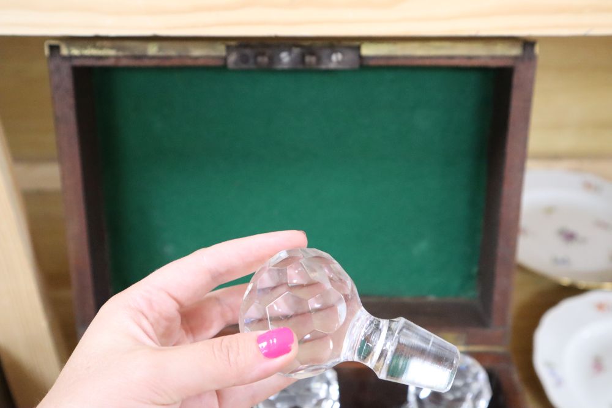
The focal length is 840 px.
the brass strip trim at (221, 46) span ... 275mm.
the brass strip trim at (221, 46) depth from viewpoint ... 486mm.
